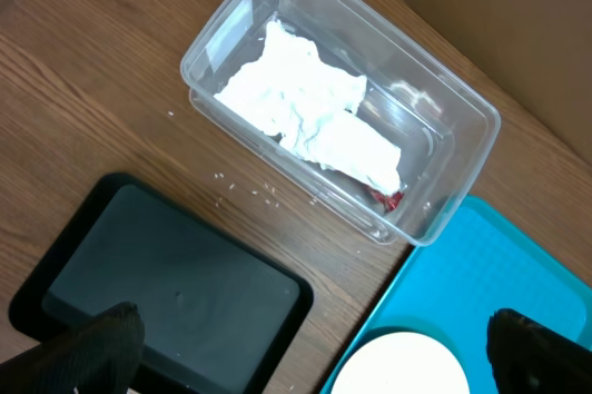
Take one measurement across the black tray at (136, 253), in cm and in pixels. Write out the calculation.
Actual size ≈ 28.2 cm
Edges: (55, 241), (272, 371)
Size in the image = √((272 − 55)² + (371 − 241)²) = 253 px
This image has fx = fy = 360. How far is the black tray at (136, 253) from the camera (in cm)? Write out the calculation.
Distance = focal length × actual size / size in the image = 360 × 28.2 / 253 = 40.1 cm
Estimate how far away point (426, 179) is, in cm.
49.1
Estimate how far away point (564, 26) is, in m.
0.402
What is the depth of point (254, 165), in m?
0.453
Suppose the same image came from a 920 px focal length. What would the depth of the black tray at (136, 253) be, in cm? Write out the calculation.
Distance = focal length × actual size / size in the image = 920 × 28.2 / 253 = 102.5 cm
